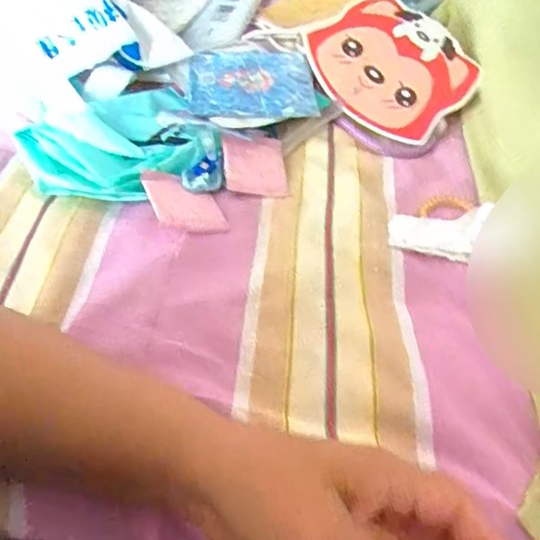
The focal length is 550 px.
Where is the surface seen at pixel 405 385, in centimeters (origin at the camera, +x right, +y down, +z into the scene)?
(8.2, 7.0, 33.0)

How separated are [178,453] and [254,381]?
0.338 feet

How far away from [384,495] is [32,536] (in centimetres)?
20.8

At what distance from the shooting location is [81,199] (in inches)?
17.92

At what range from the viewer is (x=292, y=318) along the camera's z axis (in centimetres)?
36.9

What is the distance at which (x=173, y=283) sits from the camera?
38.6 centimetres

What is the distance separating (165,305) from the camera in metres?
0.375

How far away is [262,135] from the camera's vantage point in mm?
494

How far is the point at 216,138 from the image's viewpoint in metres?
0.475

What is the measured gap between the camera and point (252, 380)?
1.111 ft

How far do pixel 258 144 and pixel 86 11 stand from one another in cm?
20.7

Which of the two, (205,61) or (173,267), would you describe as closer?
(173,267)

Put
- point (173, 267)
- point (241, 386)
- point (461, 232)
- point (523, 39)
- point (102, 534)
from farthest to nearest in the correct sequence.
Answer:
point (523, 39) → point (461, 232) → point (173, 267) → point (241, 386) → point (102, 534)

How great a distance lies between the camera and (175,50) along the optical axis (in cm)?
59.4

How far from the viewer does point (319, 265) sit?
403mm

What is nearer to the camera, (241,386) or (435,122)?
(241,386)

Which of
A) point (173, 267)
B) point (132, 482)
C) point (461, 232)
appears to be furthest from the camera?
point (461, 232)

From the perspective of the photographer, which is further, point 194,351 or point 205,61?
point 205,61

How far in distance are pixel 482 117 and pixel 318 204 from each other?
0.700 feet

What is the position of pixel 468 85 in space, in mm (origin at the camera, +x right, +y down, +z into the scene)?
(203, -189, 560)

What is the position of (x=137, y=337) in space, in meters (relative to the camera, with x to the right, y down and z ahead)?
(-0.087, 0.044, 0.360)

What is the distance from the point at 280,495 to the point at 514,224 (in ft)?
1.051

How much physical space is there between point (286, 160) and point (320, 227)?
0.100 m
